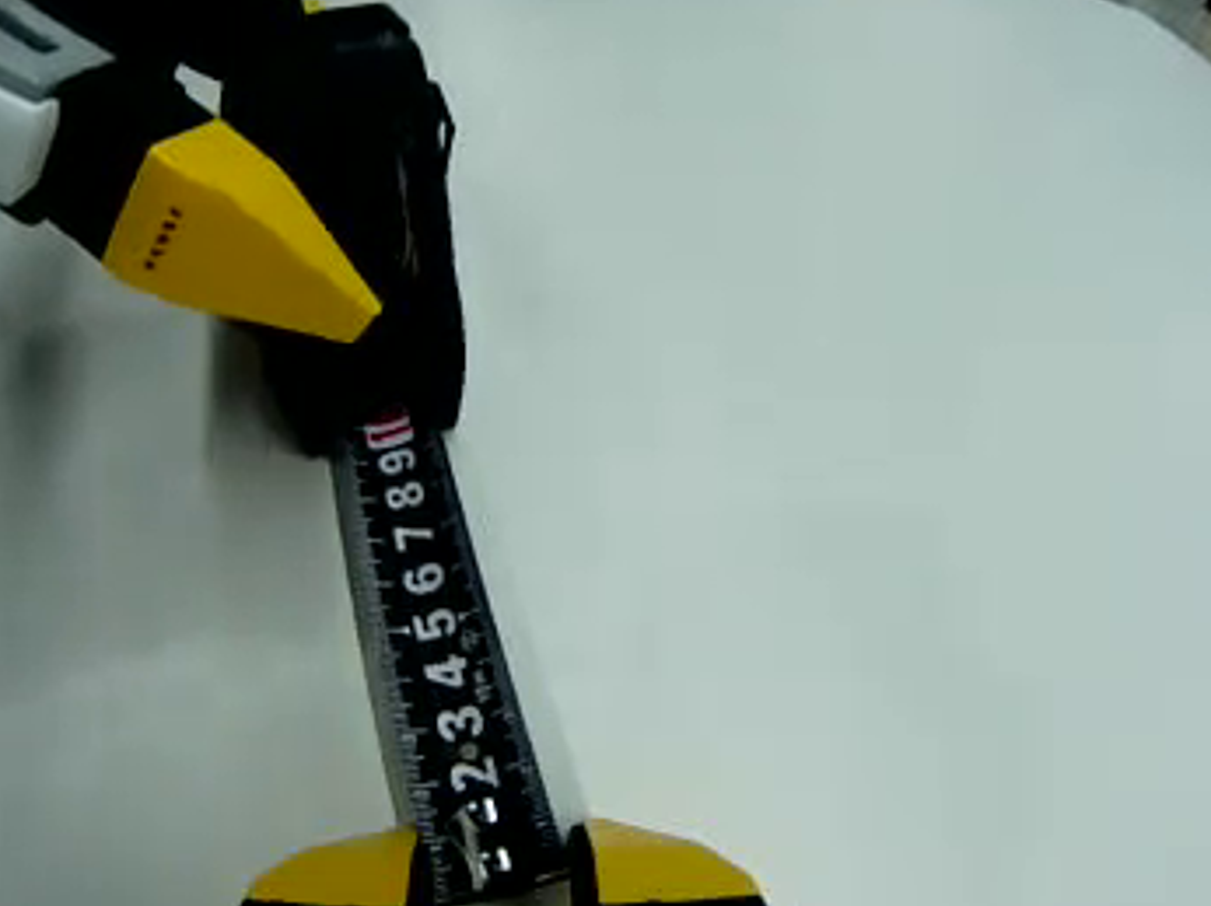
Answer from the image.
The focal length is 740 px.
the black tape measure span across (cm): 2.6
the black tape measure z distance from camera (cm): 11.8
